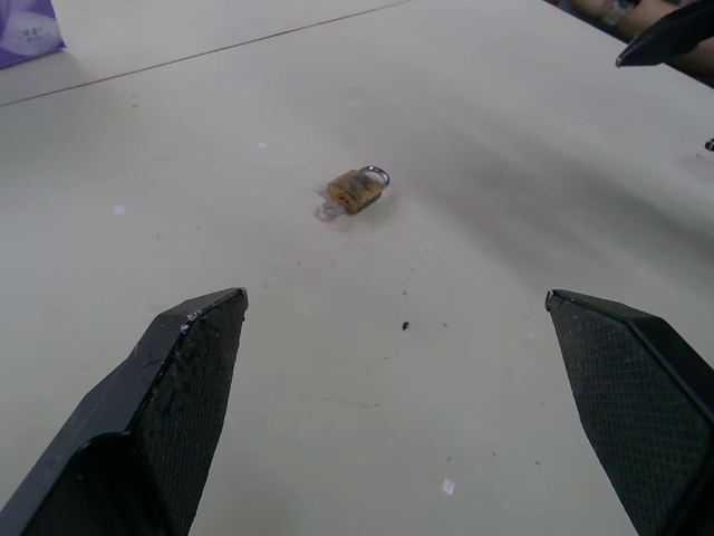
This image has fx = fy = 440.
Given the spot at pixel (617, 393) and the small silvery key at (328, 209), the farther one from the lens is the small silvery key at (328, 209).
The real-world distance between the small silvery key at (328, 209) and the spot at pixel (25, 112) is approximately 154 millimeters.
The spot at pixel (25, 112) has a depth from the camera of 209 millimeters.
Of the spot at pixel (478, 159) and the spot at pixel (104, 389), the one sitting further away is the spot at pixel (478, 159).
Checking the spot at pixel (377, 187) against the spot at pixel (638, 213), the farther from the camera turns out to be the spot at pixel (638, 213).
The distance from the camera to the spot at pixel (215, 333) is 82 millimeters.
